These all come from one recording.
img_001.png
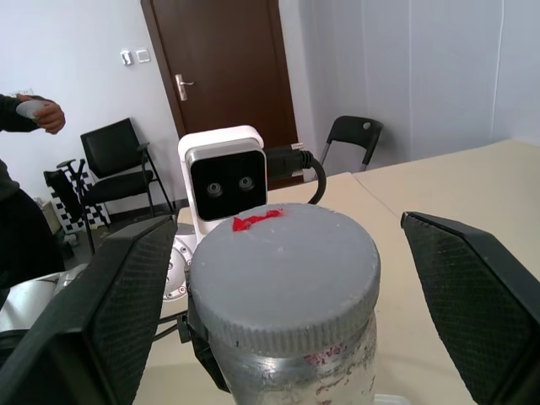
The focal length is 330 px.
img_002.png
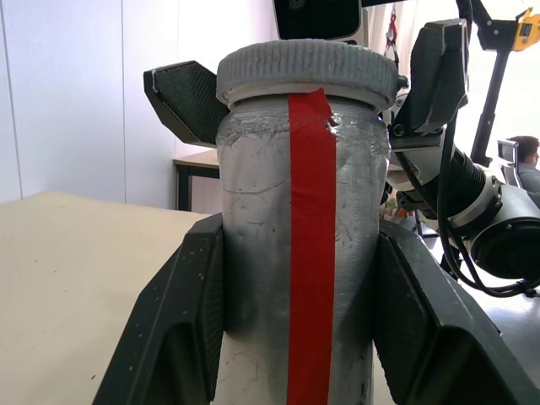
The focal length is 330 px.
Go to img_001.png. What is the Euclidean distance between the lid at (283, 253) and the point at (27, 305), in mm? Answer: 286
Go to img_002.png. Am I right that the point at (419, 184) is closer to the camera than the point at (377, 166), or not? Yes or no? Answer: No.
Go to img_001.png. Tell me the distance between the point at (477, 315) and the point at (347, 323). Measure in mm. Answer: 28
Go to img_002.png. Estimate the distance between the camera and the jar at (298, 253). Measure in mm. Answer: 70
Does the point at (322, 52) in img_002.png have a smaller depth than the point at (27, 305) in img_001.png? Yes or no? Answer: Yes.
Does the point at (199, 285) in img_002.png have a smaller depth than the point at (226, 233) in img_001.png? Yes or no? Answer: Yes.
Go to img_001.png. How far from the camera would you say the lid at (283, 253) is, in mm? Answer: 80
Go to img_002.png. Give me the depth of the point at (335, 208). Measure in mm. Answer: 70
